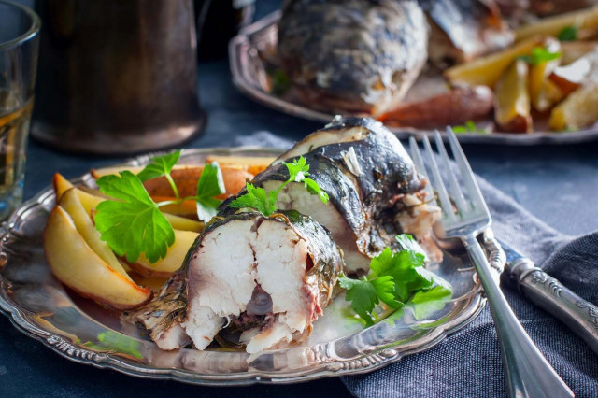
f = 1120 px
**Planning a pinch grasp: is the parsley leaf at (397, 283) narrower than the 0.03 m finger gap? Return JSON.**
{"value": false}

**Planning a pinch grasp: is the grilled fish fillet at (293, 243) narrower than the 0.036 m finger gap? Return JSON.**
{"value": false}

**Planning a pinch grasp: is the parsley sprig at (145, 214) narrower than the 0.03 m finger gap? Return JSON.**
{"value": false}

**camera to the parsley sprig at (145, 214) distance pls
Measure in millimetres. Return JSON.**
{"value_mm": 549}

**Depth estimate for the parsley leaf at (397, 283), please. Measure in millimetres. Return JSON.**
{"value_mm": 525}

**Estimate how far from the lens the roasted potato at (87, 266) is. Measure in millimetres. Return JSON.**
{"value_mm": 529}

